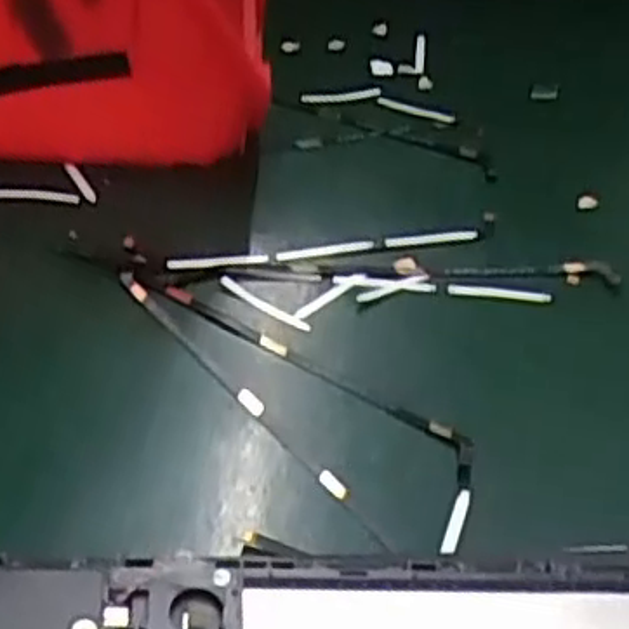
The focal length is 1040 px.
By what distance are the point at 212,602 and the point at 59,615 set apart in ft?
0.10

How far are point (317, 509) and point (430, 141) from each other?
0.18 m

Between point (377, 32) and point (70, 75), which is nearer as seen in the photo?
point (70, 75)

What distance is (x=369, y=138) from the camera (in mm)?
390

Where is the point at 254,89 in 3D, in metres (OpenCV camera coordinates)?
(-0.019, -0.072, 0.335)

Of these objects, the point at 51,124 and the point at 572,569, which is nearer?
the point at 572,569

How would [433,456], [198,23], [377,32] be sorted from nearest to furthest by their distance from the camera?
[433,456], [198,23], [377,32]

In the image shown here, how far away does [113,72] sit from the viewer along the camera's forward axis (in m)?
0.33

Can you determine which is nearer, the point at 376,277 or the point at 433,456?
the point at 433,456

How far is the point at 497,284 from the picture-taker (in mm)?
328

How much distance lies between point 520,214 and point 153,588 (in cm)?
21.8

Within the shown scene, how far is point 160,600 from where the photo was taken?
20.2 cm

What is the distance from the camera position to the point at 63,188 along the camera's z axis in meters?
0.34

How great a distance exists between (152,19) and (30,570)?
180 millimetres

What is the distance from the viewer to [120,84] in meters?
0.33

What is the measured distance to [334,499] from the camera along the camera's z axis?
26.1cm

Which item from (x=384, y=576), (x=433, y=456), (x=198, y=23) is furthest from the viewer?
(x=198, y=23)

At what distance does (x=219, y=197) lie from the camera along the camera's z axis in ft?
1.18

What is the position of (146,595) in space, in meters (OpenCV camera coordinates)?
(-0.033, 0.056, 0.203)

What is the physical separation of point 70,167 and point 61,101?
0.03 metres

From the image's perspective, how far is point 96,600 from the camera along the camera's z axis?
0.656 feet

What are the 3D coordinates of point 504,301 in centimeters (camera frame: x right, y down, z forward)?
(6.0, -0.4, 32.8)
